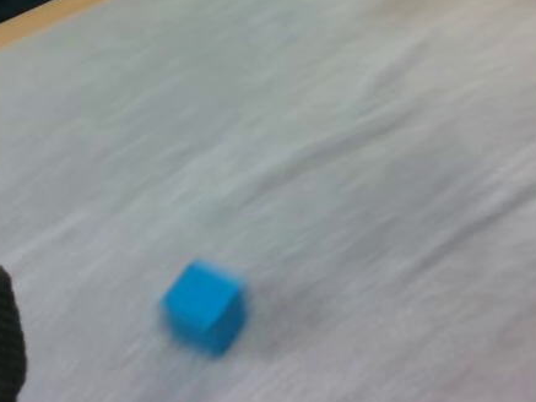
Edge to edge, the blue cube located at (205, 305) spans 5.1 centimeters.
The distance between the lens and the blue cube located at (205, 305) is 42.7 centimeters.
